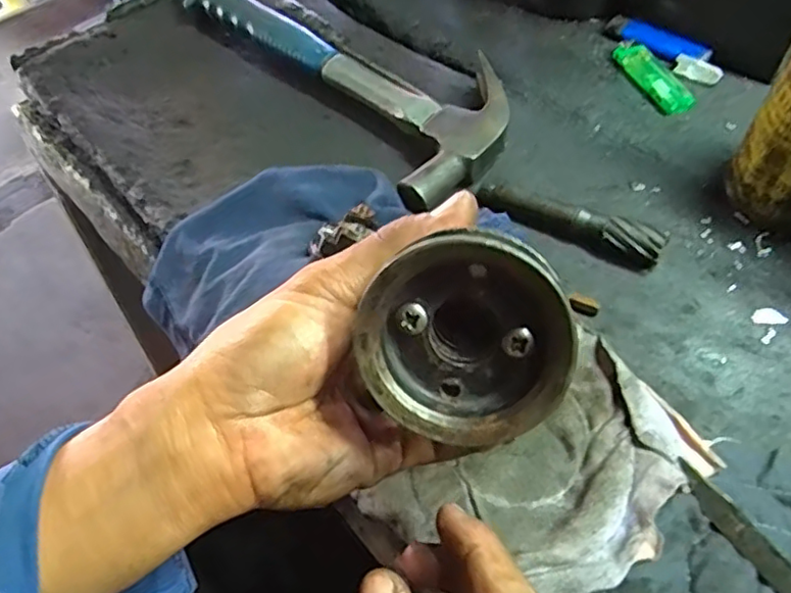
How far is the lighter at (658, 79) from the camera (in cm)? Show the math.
Endpoints: (619, 43), (685, 112)
Physical size ≈ 7.0 cm
Size in pixels = √((685 - 619)² + (112 - 43)²) = 95 px
Focal length ≈ 630 px
Distance = focal length × physical size / size in pixels = 630 × 7.0 / 95 = 46.4 cm
